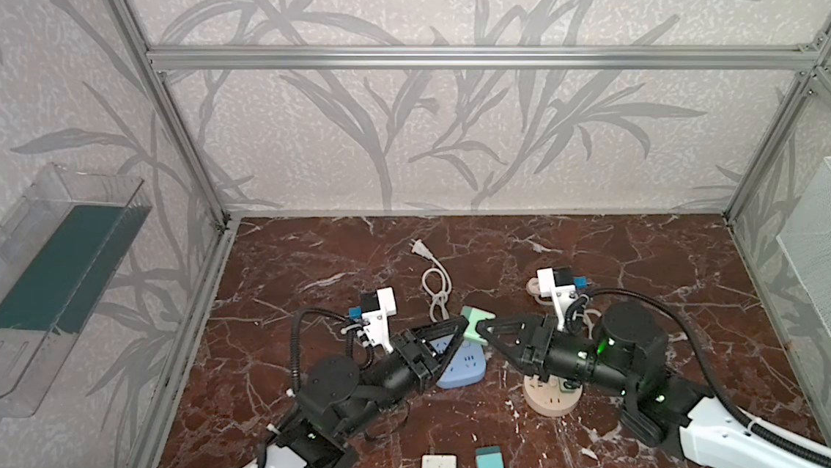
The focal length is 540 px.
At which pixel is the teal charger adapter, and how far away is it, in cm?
(489, 460), 86.6 cm
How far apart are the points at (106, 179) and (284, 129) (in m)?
0.34
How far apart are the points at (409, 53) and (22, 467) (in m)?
0.85
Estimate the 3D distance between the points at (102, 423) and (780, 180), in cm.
134.9
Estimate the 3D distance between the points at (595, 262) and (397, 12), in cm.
63.2
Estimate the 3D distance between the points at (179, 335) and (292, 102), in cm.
52.2
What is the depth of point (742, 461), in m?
0.53
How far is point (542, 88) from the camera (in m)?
1.05
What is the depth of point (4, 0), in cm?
69.2
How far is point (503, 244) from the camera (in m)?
1.19
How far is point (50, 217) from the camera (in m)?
0.77
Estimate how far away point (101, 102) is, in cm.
88.0
